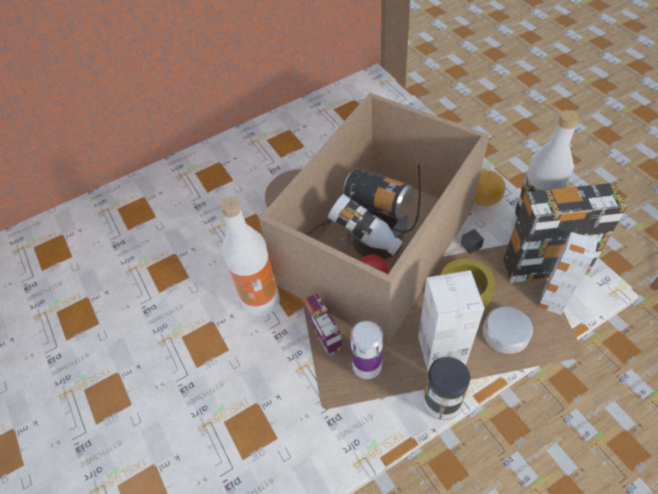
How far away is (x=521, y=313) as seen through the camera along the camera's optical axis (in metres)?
1.021

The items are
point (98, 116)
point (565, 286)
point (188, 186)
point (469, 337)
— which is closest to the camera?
point (469, 337)

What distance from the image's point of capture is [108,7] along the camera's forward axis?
41.74 inches

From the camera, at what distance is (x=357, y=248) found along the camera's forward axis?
3.624 feet

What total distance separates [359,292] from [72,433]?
1.869 ft

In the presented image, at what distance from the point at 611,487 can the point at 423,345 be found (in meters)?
1.135

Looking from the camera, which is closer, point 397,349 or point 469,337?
point 469,337

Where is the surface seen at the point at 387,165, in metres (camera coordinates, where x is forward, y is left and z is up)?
(1.252, -0.134, 0.184)

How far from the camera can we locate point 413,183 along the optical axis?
124.6 centimetres

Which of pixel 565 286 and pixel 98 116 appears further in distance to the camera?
pixel 98 116

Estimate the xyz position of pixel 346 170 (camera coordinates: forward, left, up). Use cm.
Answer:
(116.7, -3.7, 16.3)

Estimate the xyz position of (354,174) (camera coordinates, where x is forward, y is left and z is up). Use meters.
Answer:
(1.050, -0.048, 0.137)

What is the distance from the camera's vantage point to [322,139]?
4.521 feet

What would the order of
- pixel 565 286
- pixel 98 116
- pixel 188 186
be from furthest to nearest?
pixel 188 186, pixel 98 116, pixel 565 286

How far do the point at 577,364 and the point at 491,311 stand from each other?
1112 millimetres

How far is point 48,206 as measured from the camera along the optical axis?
50.89 inches

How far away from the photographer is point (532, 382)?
6.268ft

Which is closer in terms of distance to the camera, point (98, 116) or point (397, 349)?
point (397, 349)

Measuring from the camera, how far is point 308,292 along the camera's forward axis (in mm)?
1072

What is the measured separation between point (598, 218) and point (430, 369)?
1.294 feet

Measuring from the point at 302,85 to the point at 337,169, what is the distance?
0.430 meters

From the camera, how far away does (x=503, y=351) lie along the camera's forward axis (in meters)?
1.004

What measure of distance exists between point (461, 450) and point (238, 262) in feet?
3.977
